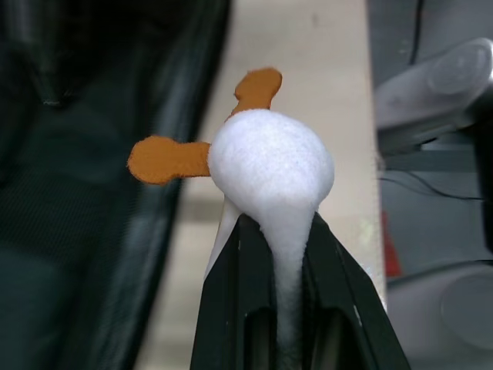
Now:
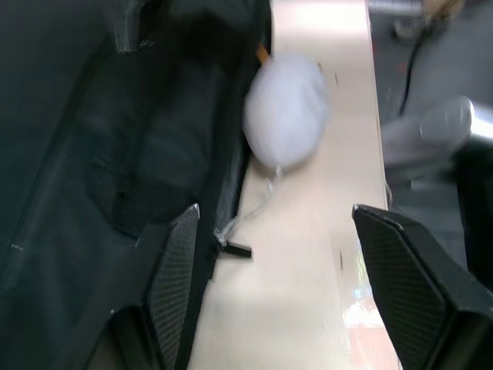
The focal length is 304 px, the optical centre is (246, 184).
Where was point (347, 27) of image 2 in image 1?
out of view
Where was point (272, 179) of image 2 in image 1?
hidden
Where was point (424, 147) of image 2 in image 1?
[434, 102]
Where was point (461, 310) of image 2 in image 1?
on the gripper
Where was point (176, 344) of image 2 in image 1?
on the gripper
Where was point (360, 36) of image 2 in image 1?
out of view
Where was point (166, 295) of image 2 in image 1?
on the gripper
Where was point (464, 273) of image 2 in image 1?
on the gripper
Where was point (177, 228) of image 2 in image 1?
on the gripper
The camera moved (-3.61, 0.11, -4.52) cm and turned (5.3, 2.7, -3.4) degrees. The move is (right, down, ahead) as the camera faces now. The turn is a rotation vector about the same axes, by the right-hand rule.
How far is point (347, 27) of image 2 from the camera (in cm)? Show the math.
Match in image 1: out of view, so can't triangulate
Depth ~ 25.9 cm
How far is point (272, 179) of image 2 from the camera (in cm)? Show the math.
Match in image 1: hidden, so can't triangulate
Depth ~ 20.0 cm
